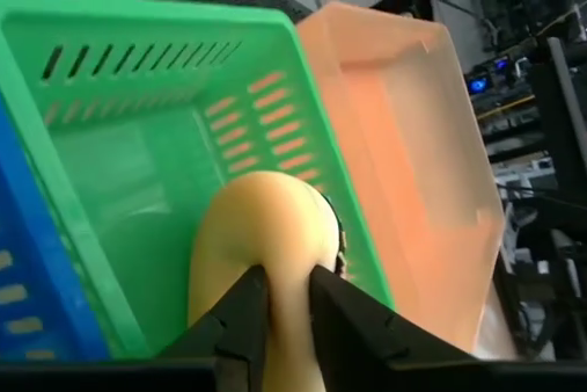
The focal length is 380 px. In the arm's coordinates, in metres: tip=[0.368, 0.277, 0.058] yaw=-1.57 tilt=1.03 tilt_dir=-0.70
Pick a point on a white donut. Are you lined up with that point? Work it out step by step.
White donut: at (268, 226)
Where the gripper would land, going straight down: (196, 293)
Error right in the image ≈ -0.011 m (measured in the arm's xy plane; from this camera angle, the point appears right of the landing spot)
Error up in the image ≈ 0.012 m
Image right, in the arm's axes = (cos(yaw), sin(yaw)) = (cos(-1.57), sin(-1.57)) = (0.001, -1.000)
Image up, in the arm's axes = (-sin(yaw), cos(yaw)) = (1.000, 0.001)
Move = error right * image right + error up * image up = -0.011 * (0.001, -1.000) + 0.012 * (1.000, 0.001) = (0.012, 0.011) m
Goal = tip + move = (0.368, 0.277) + (0.012, 0.011) = (0.380, 0.288) m
Length of the move = sqrt(0.012^2 + 0.011^2) = 0.016 m
Lined up (within 0.02 m)? 0.016 < 0.02, so yes
